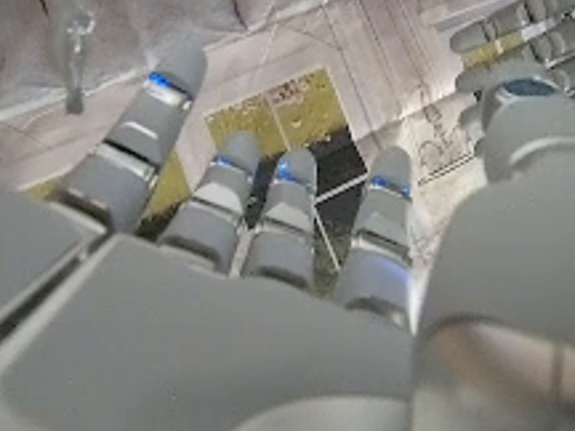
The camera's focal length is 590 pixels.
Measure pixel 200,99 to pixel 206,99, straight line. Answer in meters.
0.006 m
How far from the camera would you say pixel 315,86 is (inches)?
25.5 in
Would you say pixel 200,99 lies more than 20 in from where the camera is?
yes
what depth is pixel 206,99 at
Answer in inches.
24.4 in
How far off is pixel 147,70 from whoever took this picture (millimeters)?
588 mm
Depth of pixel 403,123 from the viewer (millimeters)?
678 mm
